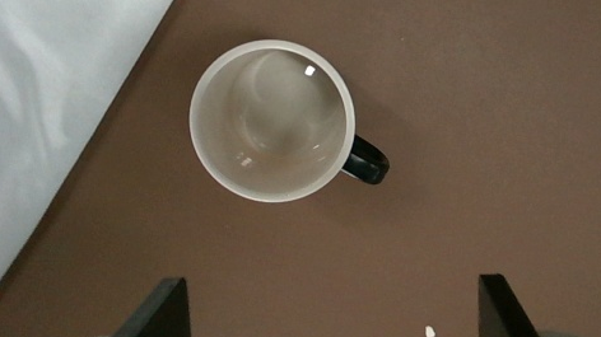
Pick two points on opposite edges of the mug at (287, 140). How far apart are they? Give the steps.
Physical size: about 9.4 cm
Opposite edges: (267, 39), (299, 198)
Size in pixels = sqrt((299 - 267)^2 + (198 - 39)^2) = 162 px
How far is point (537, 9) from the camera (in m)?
0.37
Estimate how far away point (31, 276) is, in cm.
37.4
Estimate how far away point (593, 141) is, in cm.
38.2
